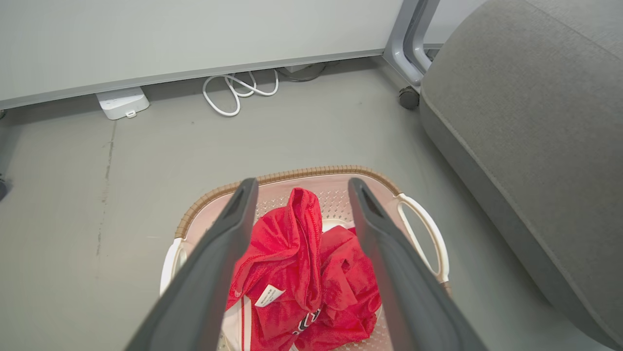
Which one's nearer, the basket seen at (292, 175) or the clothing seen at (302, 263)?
the clothing
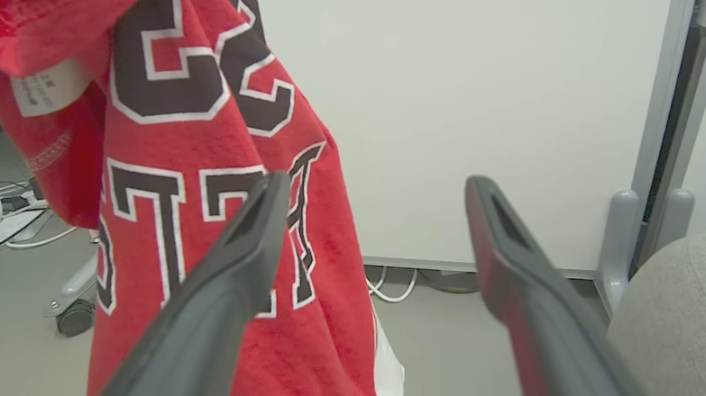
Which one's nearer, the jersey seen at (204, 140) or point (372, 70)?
the jersey seen at (204, 140)
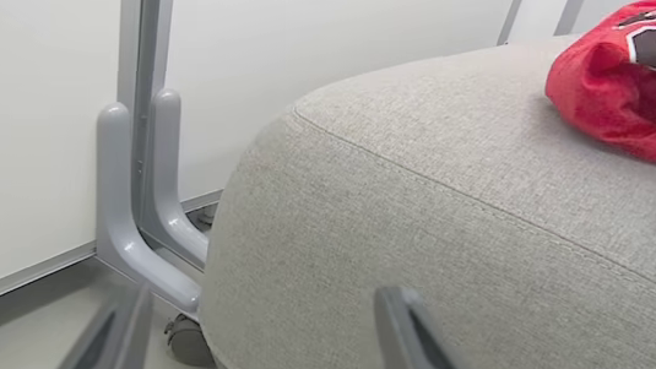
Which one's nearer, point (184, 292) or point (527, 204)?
point (527, 204)
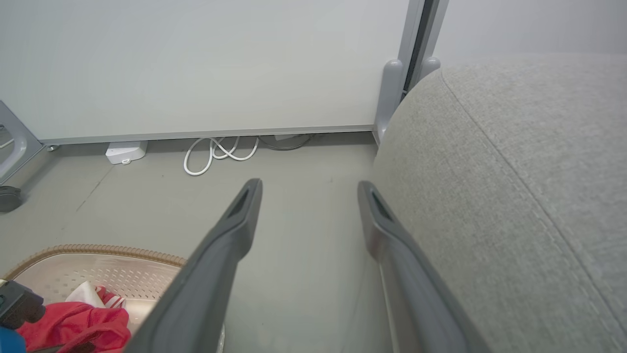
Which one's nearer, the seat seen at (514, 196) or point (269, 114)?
the seat seen at (514, 196)
